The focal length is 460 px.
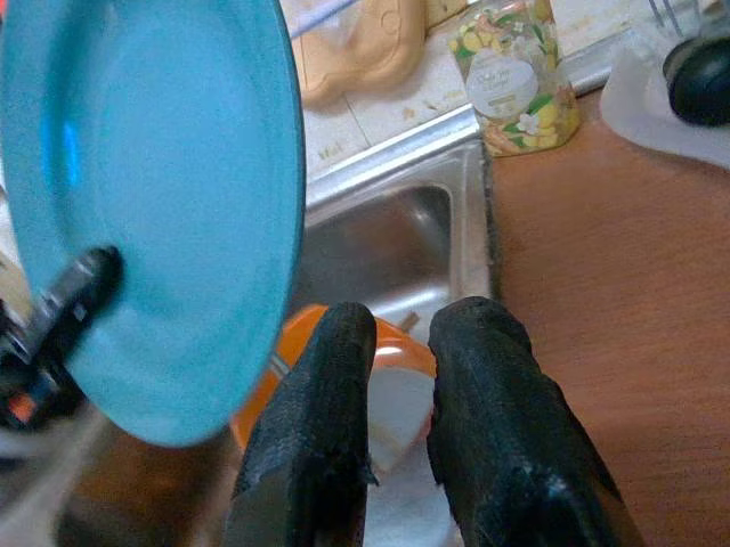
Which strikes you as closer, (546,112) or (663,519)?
(663,519)

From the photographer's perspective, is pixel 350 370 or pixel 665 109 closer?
pixel 350 370

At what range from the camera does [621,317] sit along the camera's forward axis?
8.49 inches

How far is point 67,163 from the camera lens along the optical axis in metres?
0.26

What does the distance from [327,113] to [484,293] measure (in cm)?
37.1

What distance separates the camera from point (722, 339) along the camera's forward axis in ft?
0.60

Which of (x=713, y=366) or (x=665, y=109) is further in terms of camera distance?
(x=665, y=109)

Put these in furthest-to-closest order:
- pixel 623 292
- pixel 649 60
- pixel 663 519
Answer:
1. pixel 649 60
2. pixel 623 292
3. pixel 663 519

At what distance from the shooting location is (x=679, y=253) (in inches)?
8.99

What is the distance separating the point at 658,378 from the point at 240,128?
0.621 ft

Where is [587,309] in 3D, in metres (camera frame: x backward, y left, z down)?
(-0.231, -0.113, 0.021)

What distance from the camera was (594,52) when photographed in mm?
442

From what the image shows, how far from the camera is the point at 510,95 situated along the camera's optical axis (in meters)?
0.38

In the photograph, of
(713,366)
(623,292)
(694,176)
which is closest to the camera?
(713,366)

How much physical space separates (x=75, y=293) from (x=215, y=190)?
123 millimetres

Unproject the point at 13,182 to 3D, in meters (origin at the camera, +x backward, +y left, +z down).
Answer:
(-0.266, 0.203, -0.049)

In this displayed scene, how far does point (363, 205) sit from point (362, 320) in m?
0.43

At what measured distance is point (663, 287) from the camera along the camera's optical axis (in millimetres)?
217

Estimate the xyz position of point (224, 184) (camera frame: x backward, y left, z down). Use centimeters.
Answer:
(-17.6, 5.4, -3.2)

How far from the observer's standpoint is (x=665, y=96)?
0.32 metres

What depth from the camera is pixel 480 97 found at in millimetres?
401

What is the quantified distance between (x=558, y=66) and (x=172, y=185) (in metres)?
0.32

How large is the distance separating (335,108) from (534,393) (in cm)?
54.2
